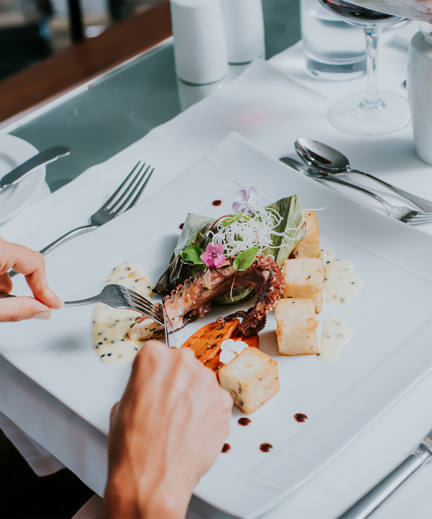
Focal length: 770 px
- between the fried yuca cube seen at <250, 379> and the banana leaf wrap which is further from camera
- the banana leaf wrap
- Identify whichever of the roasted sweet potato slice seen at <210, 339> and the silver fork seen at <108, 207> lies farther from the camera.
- the silver fork
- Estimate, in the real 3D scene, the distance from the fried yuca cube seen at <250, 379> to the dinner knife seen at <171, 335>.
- 7.5 centimetres
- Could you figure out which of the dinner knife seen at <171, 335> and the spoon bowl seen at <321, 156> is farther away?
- the spoon bowl
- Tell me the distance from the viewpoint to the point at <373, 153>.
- 69.5 centimetres
